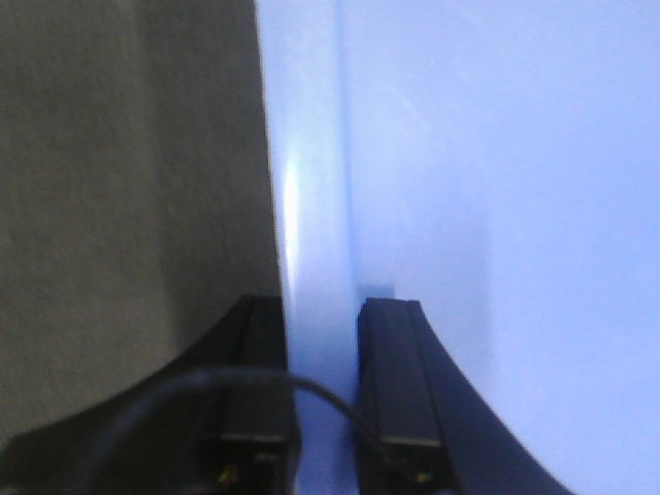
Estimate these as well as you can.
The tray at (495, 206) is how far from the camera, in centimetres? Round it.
15 cm
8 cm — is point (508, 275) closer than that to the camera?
No
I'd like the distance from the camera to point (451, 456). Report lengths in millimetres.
67 mm
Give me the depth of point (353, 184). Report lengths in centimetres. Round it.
16 cm
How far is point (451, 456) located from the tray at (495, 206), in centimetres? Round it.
10 cm
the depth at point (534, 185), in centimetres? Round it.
15 cm
